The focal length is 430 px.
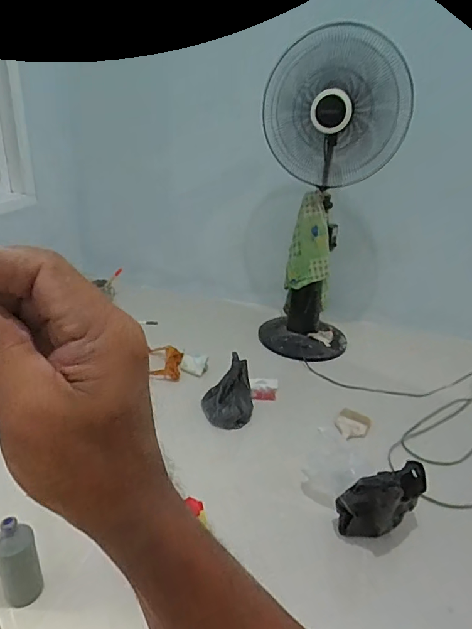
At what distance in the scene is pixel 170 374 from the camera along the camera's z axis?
1.61m

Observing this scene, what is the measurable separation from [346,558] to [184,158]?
5.632 feet

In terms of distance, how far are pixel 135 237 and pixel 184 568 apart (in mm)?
2106

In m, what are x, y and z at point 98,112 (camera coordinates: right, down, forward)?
(-0.611, -0.895, 1.927)

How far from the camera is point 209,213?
83.05 inches

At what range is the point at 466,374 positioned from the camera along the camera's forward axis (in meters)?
1.75

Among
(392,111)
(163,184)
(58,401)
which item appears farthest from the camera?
(163,184)

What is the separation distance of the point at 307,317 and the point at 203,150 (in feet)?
2.96

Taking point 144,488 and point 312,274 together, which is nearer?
point 144,488

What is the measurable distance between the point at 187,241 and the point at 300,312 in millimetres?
711

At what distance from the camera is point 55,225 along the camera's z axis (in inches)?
82.32

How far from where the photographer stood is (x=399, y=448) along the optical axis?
1360 millimetres

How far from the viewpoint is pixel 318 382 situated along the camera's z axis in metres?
1.77

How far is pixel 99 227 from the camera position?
216.1 cm

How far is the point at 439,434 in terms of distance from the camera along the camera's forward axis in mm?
1575

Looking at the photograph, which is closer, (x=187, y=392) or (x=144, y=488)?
(x=144, y=488)

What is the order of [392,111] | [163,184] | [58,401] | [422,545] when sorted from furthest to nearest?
[163,184] → [392,111] → [422,545] → [58,401]

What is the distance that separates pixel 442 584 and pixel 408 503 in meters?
0.18

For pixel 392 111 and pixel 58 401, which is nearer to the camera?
pixel 58 401

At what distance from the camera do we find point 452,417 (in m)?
1.56

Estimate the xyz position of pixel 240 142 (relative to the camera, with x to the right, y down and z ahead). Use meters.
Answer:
(0.018, -0.755, 1.911)

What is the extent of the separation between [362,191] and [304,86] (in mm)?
511

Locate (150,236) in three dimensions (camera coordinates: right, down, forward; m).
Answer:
(-0.431, -0.396, 2.201)
